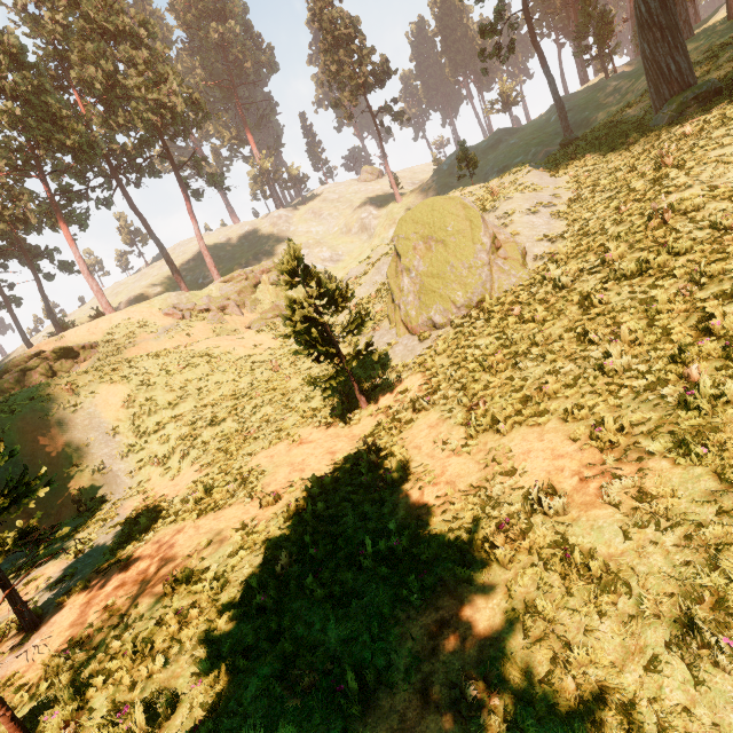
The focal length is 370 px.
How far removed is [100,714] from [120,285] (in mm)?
77972

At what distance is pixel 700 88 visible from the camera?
61.7 feet

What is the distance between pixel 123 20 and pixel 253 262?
27.0 metres

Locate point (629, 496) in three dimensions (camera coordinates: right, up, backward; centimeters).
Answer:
(351, -174, -490)

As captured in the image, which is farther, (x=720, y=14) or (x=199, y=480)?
(x=720, y=14)

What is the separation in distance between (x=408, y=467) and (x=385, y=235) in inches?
1571

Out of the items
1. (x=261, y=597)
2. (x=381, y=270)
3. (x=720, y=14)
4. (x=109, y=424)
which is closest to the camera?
(x=261, y=597)

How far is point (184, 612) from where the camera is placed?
21.8 ft

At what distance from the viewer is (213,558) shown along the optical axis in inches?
323

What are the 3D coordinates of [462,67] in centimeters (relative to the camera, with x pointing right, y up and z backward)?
(1947, 6098, -7462)

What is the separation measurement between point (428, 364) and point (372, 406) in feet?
8.36

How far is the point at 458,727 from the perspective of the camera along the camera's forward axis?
149 inches

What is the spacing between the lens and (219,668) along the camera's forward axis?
553 cm

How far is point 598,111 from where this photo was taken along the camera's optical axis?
31.9 meters

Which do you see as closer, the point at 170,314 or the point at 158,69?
the point at 170,314

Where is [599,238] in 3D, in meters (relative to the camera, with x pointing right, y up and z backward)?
(7.77, 4.25, -12.21)

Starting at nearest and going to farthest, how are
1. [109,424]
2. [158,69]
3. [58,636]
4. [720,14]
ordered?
1. [58,636]
2. [109,424]
3. [720,14]
4. [158,69]

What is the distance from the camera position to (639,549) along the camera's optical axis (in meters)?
4.25

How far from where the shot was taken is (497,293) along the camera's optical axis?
13.6 m

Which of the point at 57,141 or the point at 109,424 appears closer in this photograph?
the point at 109,424

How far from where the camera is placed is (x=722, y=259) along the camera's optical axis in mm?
8336

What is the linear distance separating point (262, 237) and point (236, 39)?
36.3m

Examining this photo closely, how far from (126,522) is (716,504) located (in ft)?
50.5
